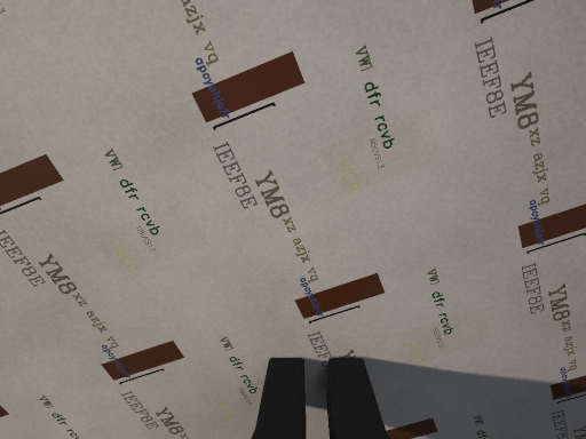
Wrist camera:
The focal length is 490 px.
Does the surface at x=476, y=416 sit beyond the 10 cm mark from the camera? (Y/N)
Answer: Y
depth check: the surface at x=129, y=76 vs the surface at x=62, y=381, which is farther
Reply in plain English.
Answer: The surface at x=62, y=381, by depth.
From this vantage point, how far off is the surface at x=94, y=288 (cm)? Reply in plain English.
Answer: Close to 11 cm.
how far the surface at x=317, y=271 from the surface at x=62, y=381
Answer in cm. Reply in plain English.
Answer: Somewhere around 7 cm.
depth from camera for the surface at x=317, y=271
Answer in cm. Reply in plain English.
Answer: Estimated at 11 cm.
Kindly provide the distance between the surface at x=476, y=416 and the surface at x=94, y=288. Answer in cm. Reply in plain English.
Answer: That's roughly 10 cm.
